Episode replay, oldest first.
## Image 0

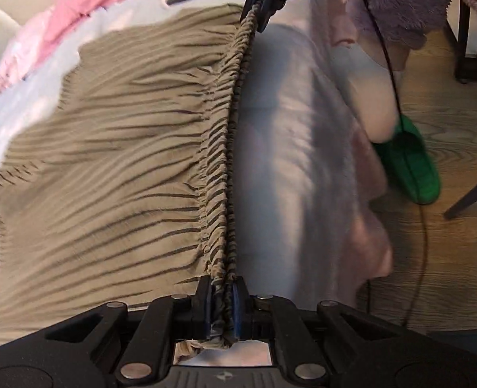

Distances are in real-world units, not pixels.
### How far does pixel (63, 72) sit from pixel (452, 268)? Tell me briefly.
About 1004mm.

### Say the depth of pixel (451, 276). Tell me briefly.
Roughly 564mm.

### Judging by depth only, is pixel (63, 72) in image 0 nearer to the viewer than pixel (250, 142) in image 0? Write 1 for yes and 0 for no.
0

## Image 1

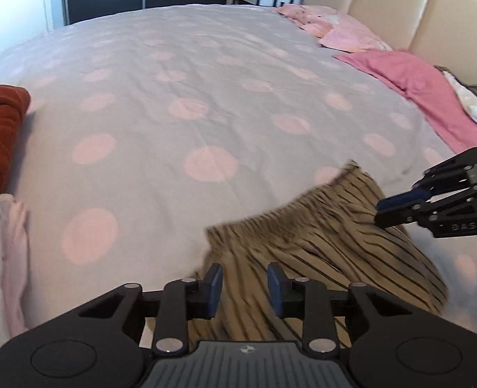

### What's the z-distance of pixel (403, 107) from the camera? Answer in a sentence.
The camera is 613mm from pixel (403, 107).

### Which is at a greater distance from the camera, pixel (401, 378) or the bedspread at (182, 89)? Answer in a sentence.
The bedspread at (182, 89), it's more distant.

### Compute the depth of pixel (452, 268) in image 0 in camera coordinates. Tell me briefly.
Roughly 570mm.

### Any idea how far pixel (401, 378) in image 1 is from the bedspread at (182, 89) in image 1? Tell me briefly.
~540mm

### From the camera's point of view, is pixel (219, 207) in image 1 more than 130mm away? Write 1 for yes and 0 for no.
1

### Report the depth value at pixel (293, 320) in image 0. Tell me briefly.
82mm, roughly.

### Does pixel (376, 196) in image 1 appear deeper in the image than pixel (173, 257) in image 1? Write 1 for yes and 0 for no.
1

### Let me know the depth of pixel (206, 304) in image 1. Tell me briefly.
91mm or so.

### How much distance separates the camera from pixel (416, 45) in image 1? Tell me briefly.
About 846mm from the camera.

